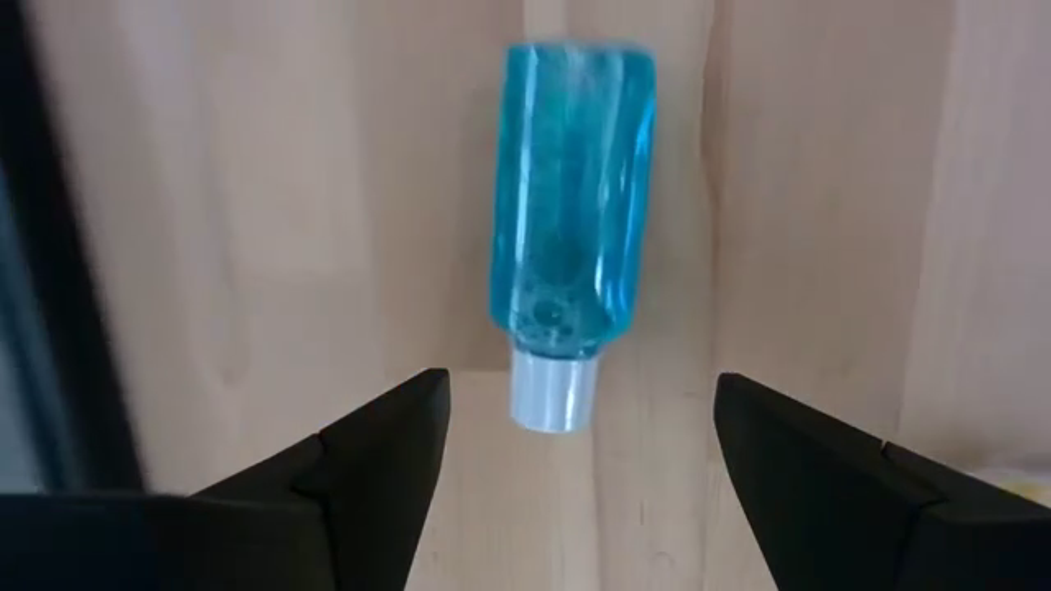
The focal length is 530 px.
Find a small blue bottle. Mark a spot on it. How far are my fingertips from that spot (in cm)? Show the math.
Where the fingertips would meet: pixel (580, 394), depth ≈ 11.0 cm
Small blue bottle: pixel (572, 230), depth ≈ 11.5 cm
Ahead = object depth - fingertip depth = 11.5 - 11.0 = 0.5 cm
Right of the fingertips ≈ -0.1 cm
Down from the fingertips ≈ -3.4 cm
Total distance = sqrt(ahead^2 + right^2 + down^2) = sqrt(0.5^2 + (-0.1)^2 + (-3.4)^2) = 3.4 cm
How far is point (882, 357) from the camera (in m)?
0.132
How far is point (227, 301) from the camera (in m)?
0.161
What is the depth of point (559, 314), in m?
0.121
